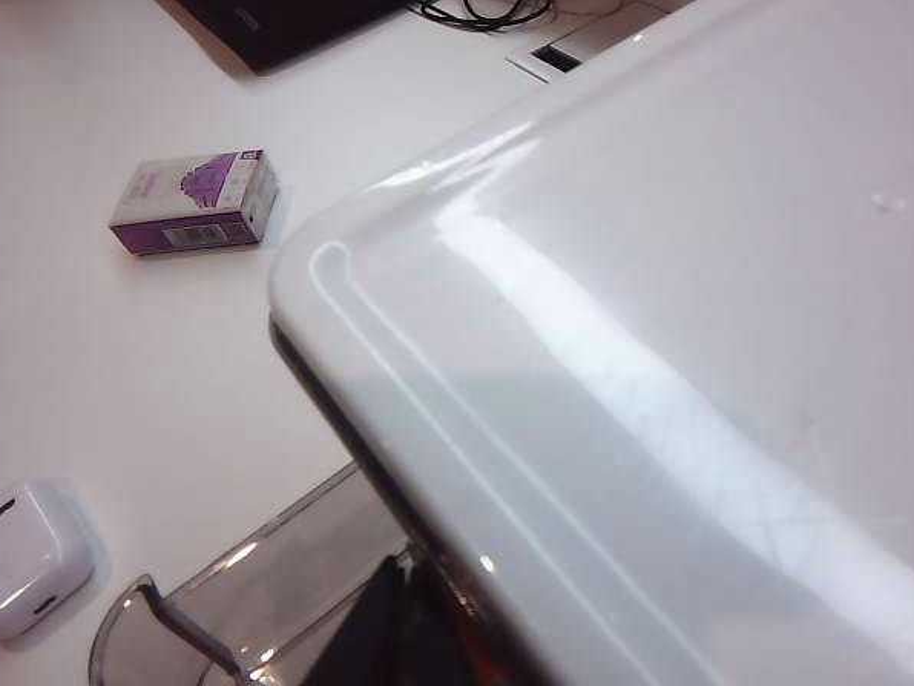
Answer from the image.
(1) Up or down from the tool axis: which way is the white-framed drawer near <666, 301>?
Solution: up
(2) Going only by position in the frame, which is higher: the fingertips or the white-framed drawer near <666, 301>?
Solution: the white-framed drawer near <666, 301>
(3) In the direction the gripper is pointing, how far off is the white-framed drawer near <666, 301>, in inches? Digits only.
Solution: 1.1
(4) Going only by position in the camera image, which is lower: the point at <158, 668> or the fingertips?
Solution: the point at <158, 668>
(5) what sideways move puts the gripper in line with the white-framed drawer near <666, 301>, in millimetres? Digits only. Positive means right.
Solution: +37
